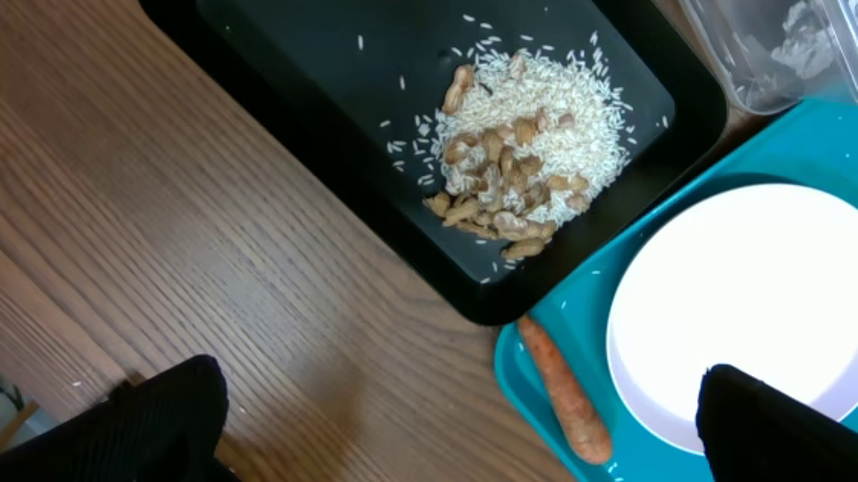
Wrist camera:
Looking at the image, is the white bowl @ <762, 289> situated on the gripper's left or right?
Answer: right
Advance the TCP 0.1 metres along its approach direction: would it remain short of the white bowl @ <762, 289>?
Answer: yes
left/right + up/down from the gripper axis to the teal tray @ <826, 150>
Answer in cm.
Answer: right: 22.4 centimetres, down: 3.0 centimetres
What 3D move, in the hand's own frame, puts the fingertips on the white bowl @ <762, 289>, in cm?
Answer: right: 19.5 centimetres, down: 11.8 centimetres, forward: 19.5 centimetres
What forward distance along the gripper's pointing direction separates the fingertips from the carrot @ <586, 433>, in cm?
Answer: 14.9 centimetres
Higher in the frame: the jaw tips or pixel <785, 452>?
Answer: the jaw tips
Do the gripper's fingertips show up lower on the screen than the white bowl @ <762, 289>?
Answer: yes
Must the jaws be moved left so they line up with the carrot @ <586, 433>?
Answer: no
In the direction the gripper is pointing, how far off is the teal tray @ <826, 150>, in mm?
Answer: 218 millimetres
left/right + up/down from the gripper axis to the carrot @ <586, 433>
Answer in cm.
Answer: right: 7.9 centimetres, down: 19.6 centimetres
